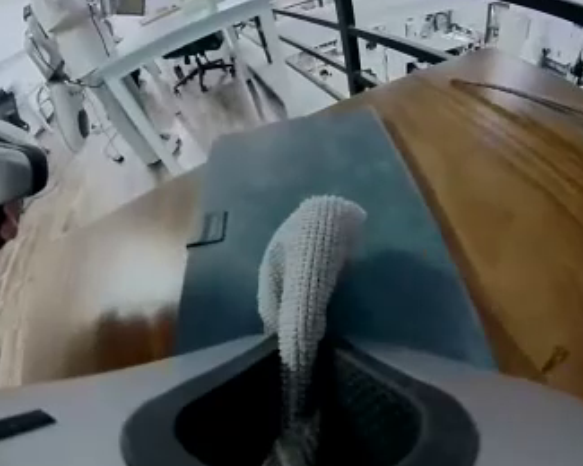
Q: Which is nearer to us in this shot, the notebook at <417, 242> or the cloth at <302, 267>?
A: cloth
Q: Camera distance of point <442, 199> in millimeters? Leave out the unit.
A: 155
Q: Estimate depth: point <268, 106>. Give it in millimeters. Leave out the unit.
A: 1773
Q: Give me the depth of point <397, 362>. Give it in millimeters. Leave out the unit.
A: 81
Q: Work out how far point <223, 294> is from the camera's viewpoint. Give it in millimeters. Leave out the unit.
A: 140
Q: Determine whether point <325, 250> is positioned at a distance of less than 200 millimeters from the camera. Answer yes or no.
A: yes
